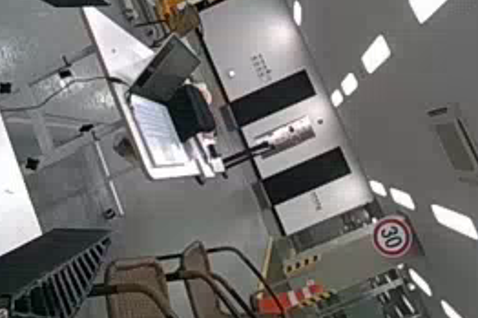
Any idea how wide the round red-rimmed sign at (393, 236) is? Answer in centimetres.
For the round red-rimmed sign at (393, 236), the width is 46.9 centimetres.
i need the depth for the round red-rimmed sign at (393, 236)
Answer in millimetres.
From the lens, the round red-rimmed sign at (393, 236) is about 4678 millimetres away.
